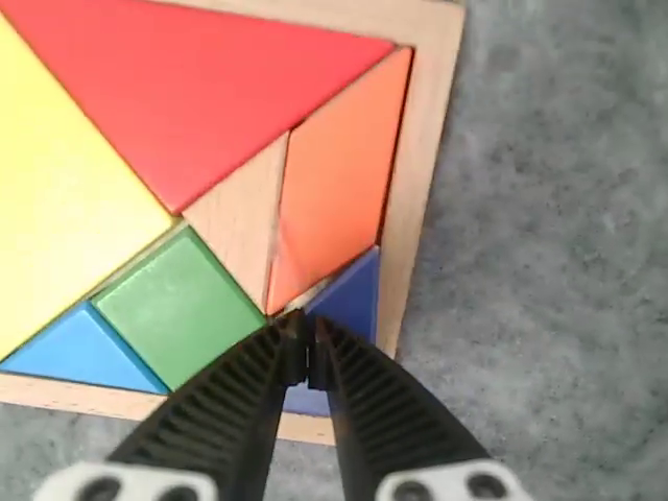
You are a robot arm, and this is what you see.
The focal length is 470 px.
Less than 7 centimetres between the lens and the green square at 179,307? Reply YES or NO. NO
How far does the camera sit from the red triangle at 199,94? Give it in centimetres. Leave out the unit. 11.8
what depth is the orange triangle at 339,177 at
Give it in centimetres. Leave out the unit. 12.4
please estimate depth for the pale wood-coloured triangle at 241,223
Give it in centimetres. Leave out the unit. 12.8
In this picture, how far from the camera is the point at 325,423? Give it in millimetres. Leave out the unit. 143
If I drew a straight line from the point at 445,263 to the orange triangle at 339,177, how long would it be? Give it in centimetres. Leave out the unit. 3.9
